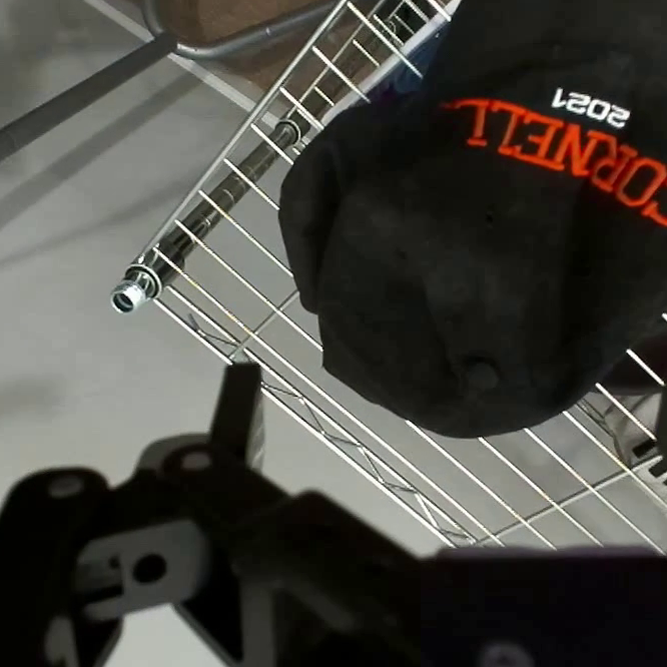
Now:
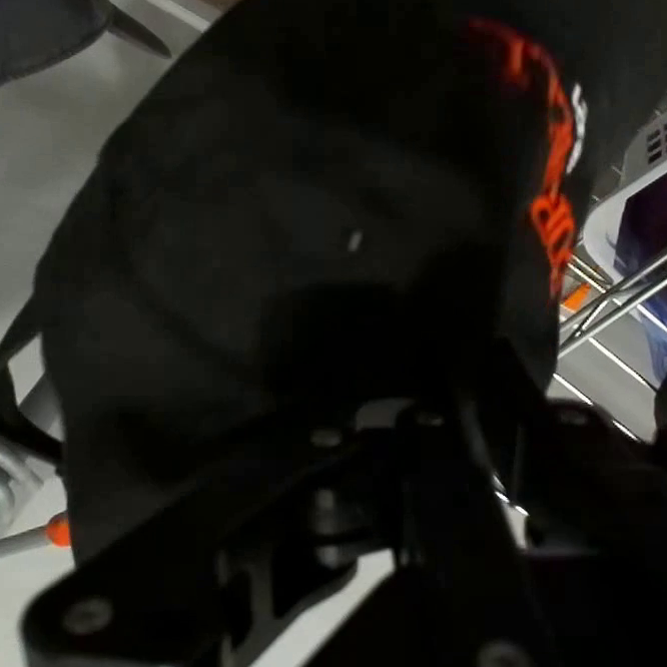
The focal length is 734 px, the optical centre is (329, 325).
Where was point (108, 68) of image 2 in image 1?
[0, 28]
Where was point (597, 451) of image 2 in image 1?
on the gripper
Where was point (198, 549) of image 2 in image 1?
on the gripper
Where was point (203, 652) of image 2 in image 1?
on the gripper
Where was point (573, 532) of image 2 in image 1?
on the gripper
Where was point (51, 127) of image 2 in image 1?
out of view
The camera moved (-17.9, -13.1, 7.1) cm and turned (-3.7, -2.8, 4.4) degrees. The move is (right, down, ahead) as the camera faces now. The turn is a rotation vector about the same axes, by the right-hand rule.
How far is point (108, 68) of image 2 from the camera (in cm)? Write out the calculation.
Match in image 1: (0, 28)
Lens distortion: small
With the camera's turn undone = (0, 28) rotated by (3.7, 2.8, -4.4) degrees = (10, 4)
Shift in x = 10 − 108 = -98 px
Pixels from centre = 10 − 329 = -319 px
Depth = (focal length × move right − pixels from centre × move ahead) ÷ shift = (734 × (-17.9) − (-319) × 7.1) ÷ (-98) = (-13138.6 − (-2264.9)) ÷ (-98) = -10873.7 ÷ (-98) = 111.0 cm
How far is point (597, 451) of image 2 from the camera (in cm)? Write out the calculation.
Match in image 1: it moves with the camera, so can't triangulate
Depth ≈ 11.8 cm
